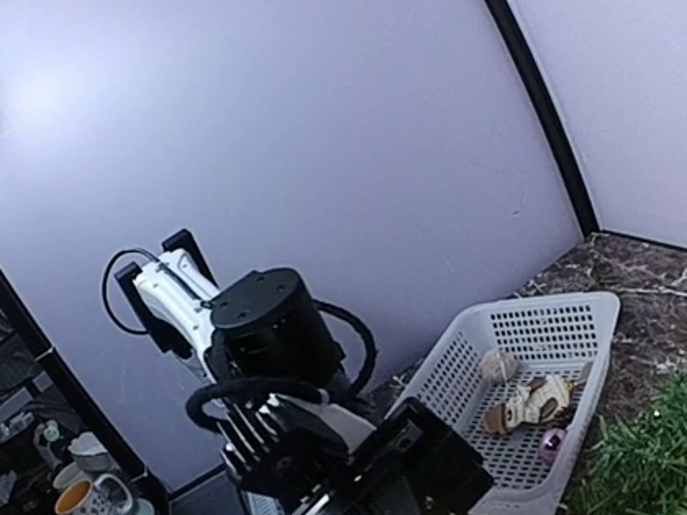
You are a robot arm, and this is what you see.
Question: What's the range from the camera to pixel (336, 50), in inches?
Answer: 35.8

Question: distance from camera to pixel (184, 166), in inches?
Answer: 34.0

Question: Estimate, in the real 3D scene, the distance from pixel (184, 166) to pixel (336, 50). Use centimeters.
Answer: 32.2

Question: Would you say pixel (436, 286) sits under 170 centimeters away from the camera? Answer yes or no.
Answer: yes

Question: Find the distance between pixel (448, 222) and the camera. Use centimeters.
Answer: 103.8

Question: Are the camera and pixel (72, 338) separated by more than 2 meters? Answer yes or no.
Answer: no

